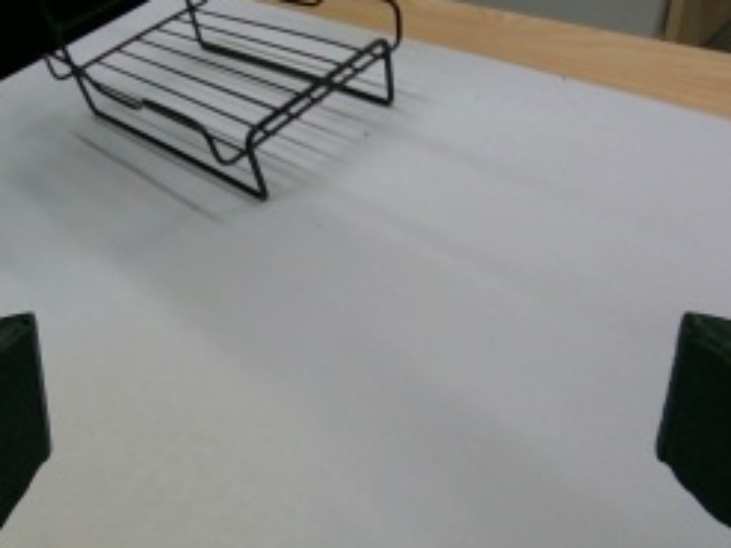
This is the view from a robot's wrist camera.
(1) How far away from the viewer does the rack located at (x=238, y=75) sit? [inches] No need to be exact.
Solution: 18
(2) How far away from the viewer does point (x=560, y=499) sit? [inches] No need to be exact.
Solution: 8
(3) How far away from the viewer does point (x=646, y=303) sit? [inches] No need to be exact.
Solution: 10
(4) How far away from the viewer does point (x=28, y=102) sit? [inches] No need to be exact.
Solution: 19
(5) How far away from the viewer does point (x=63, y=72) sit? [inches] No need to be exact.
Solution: 21
